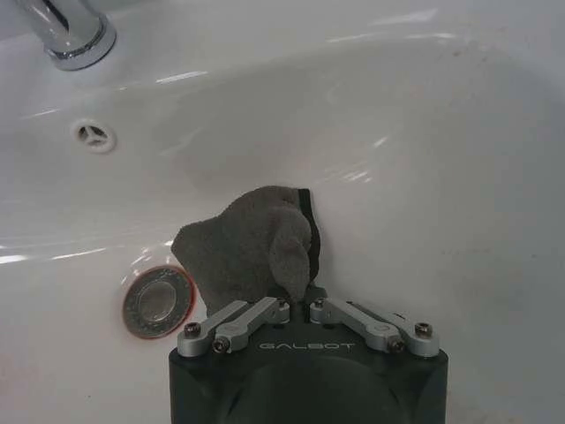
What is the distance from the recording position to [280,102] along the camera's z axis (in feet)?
0.75

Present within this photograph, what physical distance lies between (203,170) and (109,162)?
2.74 inches

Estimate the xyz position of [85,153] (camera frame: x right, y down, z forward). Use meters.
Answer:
(-0.140, -0.044, 0.248)

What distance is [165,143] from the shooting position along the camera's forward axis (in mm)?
248

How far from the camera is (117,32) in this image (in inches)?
8.92

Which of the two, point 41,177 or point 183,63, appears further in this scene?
point 41,177

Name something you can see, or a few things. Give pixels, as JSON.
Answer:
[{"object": "towel", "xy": [252, 248]}]

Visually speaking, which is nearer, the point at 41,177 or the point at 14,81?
the point at 14,81

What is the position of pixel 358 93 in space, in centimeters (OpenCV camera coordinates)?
(5.4, -8.0, 22.5)

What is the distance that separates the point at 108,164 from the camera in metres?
0.26

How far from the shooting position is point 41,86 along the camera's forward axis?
0.22 meters

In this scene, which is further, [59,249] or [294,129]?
[59,249]

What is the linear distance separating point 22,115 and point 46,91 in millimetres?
25

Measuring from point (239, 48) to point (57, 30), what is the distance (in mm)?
120

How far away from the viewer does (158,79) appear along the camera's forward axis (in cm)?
21.7

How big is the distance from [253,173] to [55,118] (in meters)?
0.14

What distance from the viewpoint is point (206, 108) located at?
0.23 metres

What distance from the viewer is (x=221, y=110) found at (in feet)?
0.76
